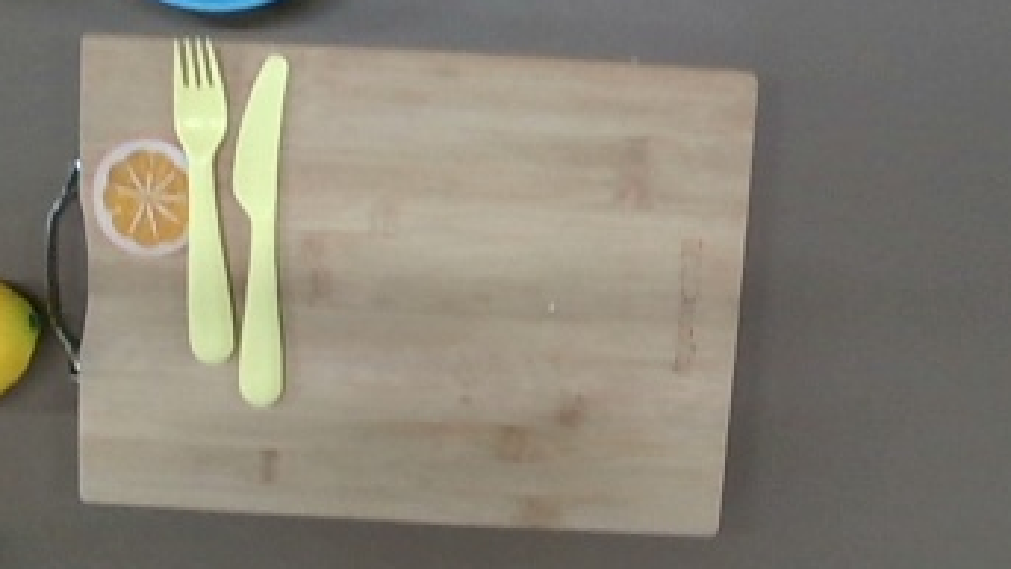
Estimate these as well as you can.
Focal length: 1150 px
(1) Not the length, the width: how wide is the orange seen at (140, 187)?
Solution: I'd estimate 4.5 cm.
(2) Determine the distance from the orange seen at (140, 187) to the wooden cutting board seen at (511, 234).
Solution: That's roughly 18.3 cm.
